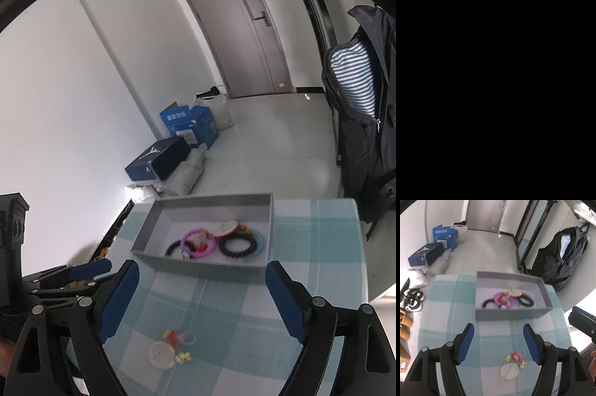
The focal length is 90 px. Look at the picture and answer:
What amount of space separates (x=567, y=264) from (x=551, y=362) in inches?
18.50

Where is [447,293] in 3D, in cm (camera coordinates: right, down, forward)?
(-13.1, -1.2, 21.8)

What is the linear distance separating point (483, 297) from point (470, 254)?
1063 mm

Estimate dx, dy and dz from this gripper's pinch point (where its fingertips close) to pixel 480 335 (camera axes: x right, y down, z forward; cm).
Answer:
(-3.8, 3.8, 5.6)

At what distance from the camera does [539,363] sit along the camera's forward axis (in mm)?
57

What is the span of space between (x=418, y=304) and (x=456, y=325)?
1.973ft

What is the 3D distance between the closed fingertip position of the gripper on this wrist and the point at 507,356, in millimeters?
94

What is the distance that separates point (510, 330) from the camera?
206mm

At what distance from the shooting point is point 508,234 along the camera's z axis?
188.4cm

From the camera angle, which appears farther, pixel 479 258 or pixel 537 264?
pixel 479 258

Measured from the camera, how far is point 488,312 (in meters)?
0.163

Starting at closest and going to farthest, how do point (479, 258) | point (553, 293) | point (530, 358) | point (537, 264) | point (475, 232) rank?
point (530, 358) < point (553, 293) < point (537, 264) < point (479, 258) < point (475, 232)

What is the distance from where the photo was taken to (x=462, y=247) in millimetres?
1160

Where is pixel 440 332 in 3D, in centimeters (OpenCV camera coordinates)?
(-12.4, 7.3, 16.2)

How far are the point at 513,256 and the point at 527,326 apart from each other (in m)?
1.355

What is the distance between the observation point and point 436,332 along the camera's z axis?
6.27 inches

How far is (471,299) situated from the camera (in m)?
0.226

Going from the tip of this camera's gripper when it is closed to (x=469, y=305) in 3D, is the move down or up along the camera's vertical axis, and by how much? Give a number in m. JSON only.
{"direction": "up", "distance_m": 0.024}

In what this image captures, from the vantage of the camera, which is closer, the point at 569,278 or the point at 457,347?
the point at 457,347

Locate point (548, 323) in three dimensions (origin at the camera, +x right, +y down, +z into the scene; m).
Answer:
(0.152, 0.073, 0.241)

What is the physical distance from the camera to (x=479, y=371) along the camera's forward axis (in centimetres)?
14.0

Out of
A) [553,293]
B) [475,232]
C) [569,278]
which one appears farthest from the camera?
[475,232]

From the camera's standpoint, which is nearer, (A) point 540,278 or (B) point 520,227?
(A) point 540,278

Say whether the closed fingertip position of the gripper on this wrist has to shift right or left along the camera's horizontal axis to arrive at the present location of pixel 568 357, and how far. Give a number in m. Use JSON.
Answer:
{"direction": "right", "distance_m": 0.061}

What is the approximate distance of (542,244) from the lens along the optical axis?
692 mm

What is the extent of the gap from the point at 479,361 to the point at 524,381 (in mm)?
114

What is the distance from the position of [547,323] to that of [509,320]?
0.121m
